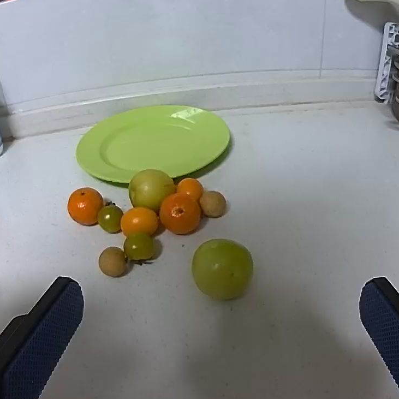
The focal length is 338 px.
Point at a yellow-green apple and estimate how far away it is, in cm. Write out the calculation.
Location: (151, 187)
Edge pixels: (129, 185), (172, 193)
Apparent size = sqrt((172 - 129)**2 + (193 - 185)**2) = 44 px
Physical size ~ 4.6 cm
Depth = focal length * physical size / apparent size = 338 * 4.6 / 44 = 35.3 cm
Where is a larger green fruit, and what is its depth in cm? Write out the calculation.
Location: (222, 269)
Edge pixels: (192, 262), (251, 277)
Apparent size = sqrt((251 - 192)**2 + (277 - 262)**2) = 61 px
Physical size ~ 4.8 cm
Depth = focal length * physical size / apparent size = 338 * 4.8 / 61 = 26.6 cm
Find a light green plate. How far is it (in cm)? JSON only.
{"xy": [153, 143], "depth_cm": 47.7}
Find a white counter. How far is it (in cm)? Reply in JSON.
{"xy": [298, 219], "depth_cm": 35.0}
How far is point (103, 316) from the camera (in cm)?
25.3
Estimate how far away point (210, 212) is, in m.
0.343
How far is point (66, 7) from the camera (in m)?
0.443
